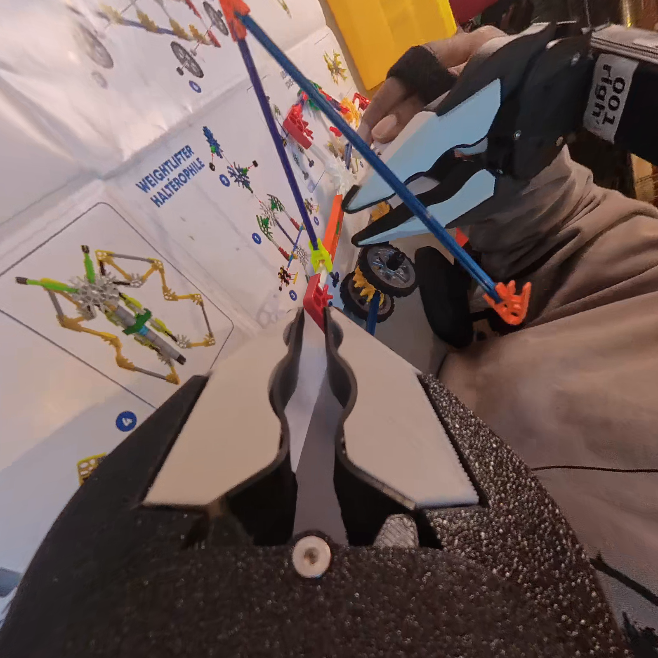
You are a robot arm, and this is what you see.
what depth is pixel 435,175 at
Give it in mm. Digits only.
234
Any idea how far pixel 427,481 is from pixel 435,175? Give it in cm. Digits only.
22
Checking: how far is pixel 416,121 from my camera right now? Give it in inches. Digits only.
7
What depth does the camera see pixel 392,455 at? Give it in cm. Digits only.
7
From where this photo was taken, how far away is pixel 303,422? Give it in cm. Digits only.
18
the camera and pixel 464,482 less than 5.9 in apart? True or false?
True.
